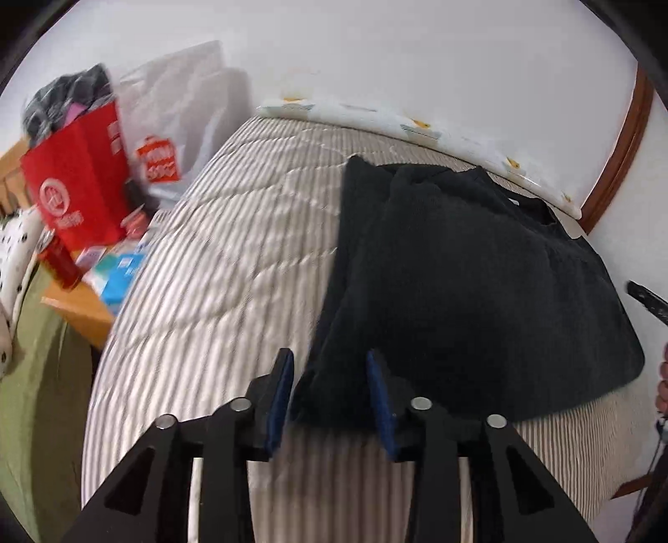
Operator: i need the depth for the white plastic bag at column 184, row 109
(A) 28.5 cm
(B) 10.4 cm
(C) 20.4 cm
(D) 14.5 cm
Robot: A
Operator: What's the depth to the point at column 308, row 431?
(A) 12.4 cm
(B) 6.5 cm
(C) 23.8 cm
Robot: A
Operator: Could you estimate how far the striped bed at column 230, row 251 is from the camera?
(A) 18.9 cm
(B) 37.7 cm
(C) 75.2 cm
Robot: A
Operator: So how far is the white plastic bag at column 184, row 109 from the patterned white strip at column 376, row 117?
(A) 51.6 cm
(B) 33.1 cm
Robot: B
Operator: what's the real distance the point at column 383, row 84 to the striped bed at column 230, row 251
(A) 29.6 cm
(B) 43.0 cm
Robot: B
